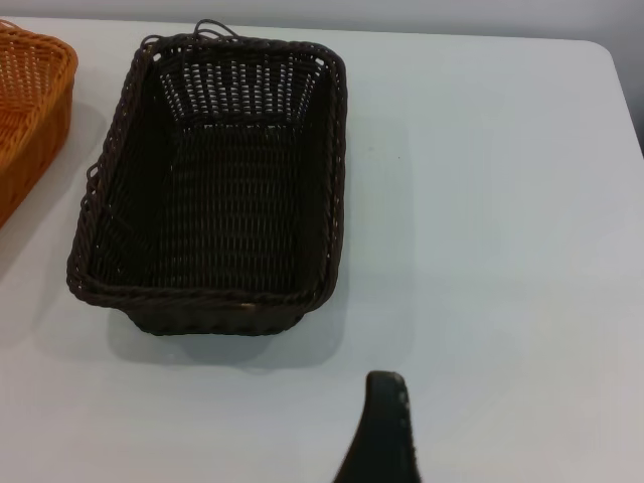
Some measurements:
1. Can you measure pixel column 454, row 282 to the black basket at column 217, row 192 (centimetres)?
Approx. 23.5 cm.
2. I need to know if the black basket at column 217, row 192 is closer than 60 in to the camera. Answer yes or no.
Yes.
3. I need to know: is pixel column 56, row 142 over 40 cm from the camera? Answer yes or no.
Yes.
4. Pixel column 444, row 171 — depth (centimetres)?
Approx. 61.3 cm.
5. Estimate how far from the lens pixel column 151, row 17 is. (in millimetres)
Approx. 759 mm.
